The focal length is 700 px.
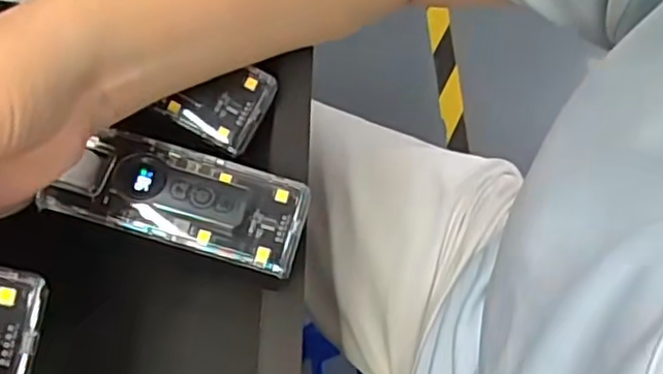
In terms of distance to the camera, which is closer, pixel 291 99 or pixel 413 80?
pixel 291 99

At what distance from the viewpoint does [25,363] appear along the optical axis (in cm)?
21.4

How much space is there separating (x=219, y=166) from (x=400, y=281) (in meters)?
0.292

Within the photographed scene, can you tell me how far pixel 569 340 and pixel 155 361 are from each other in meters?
0.172

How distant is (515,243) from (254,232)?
0.112m

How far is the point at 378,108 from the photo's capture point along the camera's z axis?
1295 millimetres

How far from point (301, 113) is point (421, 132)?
100.3cm

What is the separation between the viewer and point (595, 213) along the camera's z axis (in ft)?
0.818

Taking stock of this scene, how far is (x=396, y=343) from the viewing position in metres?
0.566

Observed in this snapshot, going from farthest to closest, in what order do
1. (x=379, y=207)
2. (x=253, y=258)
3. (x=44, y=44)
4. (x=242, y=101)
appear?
(x=379, y=207)
(x=242, y=101)
(x=253, y=258)
(x=44, y=44)

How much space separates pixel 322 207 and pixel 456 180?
0.115m

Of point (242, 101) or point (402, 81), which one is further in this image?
point (402, 81)

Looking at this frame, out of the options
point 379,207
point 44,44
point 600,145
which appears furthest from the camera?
point 379,207

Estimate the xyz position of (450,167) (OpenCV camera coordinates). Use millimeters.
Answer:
(102, -16, 597)

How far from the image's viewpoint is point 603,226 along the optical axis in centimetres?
24.5

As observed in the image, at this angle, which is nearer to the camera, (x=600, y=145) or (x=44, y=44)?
(x=44, y=44)

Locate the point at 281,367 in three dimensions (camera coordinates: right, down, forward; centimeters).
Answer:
(-2.2, 8.0, 31.0)

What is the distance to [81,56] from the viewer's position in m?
0.233

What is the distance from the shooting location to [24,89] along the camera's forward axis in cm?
21.3

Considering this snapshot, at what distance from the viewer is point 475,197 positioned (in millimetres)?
574

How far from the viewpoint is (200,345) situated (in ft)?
1.010

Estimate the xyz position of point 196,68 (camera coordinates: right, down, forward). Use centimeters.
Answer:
(-5.6, -4.9, 29.2)

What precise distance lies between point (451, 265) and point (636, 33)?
13.24 inches
